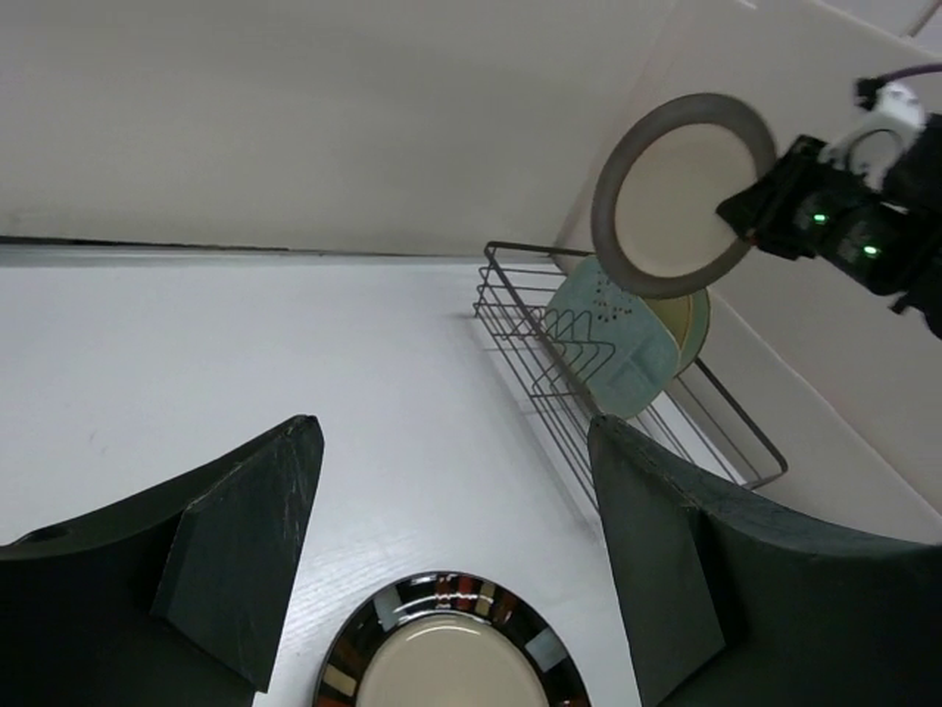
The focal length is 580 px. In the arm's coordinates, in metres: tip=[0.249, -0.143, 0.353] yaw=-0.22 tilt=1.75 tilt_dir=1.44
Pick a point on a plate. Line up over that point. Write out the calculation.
Plate: pixel (439, 637)
Going straight down, the gripper lands: below the image
Offset right in the image ≈ 0.120 m
Offset up in the image ≈ 0.107 m
Image right, in the arm's axes = (cos(yaw), sin(yaw)) = (cos(-0.22), sin(-0.22)) = (0.976, -0.218)
Image up, in the arm's axes = (-sin(yaw), cos(yaw)) = (0.218, 0.976)
Move = offset right × image right + offset up × image up = 0.120 × (0.976, -0.218) + 0.107 × (0.218, 0.976) = (0.140, 0.078) m
Target = tip + move = (0.249, -0.143) + (0.140, 0.078) = (0.389, -0.065) m
Distance to move = √(0.140² + 0.078²) = 0.160 m
Lined up before the move (within 0.02 m)? 0.160 ≥ 0.02, so no
